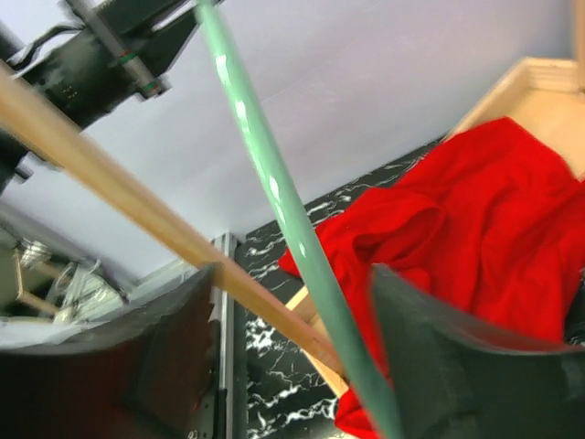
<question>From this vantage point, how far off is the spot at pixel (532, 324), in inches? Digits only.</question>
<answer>13.6</answer>
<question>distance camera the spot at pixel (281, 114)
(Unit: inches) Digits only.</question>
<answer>23.9</answer>
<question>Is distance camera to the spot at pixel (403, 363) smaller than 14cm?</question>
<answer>yes</answer>
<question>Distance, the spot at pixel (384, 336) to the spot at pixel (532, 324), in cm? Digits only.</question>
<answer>30.7</answer>
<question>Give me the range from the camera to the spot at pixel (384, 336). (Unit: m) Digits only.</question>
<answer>0.121</answer>
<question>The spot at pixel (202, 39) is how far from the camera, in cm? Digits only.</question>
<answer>51.0</answer>
